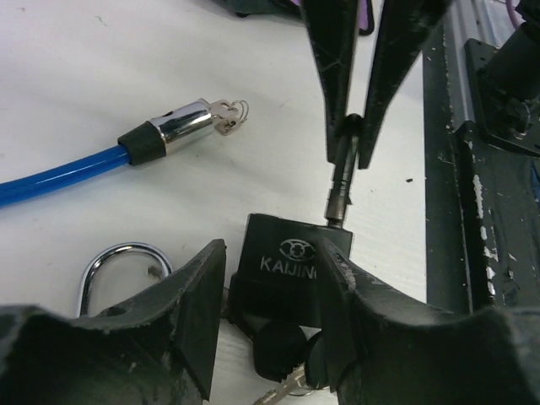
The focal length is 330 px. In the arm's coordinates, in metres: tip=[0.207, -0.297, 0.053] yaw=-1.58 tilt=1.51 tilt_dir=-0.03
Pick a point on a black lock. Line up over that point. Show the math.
Black lock: at (272, 286)
Spot straight below the gripper: (269, 244)
Error right in the image ≈ 0.003 m
Error up in the image ≈ -0.016 m
Image right, in the arm's axes = (cos(yaw), sin(yaw)) = (cos(-1.58), sin(-1.58)) = (-0.009, -1.000)
Image up, in the arm's axes = (-sin(yaw), cos(yaw)) = (1.000, -0.009)
Move = error right · image right + error up · image up = 0.003 · (-0.009, -1.000) + (-0.016) · (1.000, -0.009) = (-0.016, -0.003) m
Target = tip + move = (0.207, -0.297) + (-0.016, -0.003) = (0.191, -0.300) m
Length of the move = √((-0.016)² + (-0.003)²) = 0.016 m
Already lined up (within 0.02 m)? 0.016 < 0.02, so yes
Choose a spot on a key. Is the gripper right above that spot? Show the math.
Key: at (295, 381)
Spot straight below the gripper: (269, 244)
Error right in the image ≈ 0.017 m
Error up in the image ≈ -0.051 m
Image right, in the arm's axes = (cos(yaw), sin(yaw)) = (cos(-1.58), sin(-1.58)) = (-0.009, -1.000)
Image up, in the arm's axes = (-sin(yaw), cos(yaw)) = (1.000, -0.009)
Move = error right · image right + error up · image up = 0.017 · (-0.009, -1.000) + (-0.051) · (1.000, -0.009) = (-0.051, -0.017) m
Target = tip + move = (0.207, -0.297) + (-0.051, -0.017) = (0.156, -0.314) m
Length of the move = √((-0.051)² + (-0.017)²) = 0.054 m
Lined up (within 0.02 m)? 0.054 ≥ 0.02, so no
